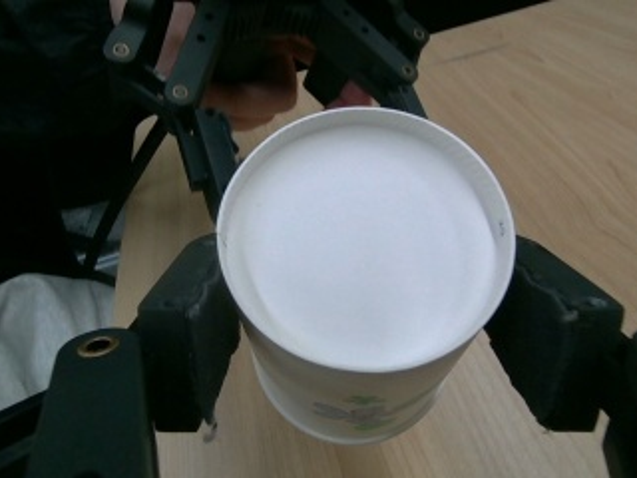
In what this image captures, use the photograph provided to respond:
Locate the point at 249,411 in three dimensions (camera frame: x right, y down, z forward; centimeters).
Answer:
(-3.4, 8.6, 21.6)

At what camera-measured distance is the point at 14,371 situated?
25.7 centimetres

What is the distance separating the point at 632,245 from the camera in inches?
9.58

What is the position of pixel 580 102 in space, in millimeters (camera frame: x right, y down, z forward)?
(214, -112, 349)

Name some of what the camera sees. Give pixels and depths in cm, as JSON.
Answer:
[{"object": "white paper cup", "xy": [365, 263], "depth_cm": 8.4}]

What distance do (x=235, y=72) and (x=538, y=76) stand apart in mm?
313

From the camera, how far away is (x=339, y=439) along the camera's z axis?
105 millimetres

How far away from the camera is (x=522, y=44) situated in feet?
1.426

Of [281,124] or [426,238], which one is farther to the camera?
[281,124]

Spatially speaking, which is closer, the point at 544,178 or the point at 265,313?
the point at 265,313

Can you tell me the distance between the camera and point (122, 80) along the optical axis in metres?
0.143

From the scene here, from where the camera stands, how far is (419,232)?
3.38 inches

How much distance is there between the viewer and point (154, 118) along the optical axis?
0.451 metres

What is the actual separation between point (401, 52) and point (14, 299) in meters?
0.295

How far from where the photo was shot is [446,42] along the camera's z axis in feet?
1.536

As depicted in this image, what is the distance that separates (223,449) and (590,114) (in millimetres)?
350

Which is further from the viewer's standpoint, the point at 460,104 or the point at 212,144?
the point at 460,104

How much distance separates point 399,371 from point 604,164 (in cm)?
29.8
